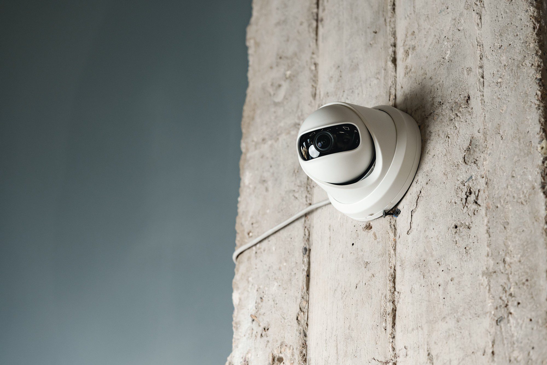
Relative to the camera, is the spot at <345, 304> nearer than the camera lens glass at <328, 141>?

nope

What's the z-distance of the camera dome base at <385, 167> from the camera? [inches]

Maybe 18.5 inches.

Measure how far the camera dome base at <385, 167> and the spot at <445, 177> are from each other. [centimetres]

It comes to 5.1 centimetres.

